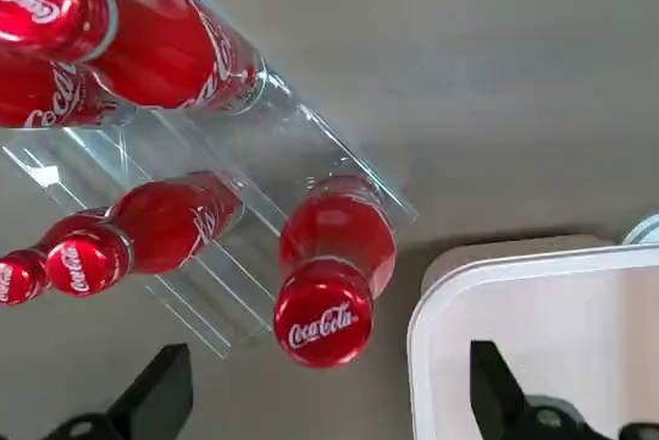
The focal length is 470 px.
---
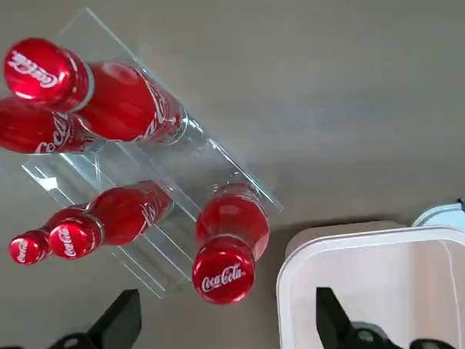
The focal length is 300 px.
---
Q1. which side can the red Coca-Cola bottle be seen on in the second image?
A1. Left.

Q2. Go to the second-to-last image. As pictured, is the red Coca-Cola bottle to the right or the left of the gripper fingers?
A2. Left.

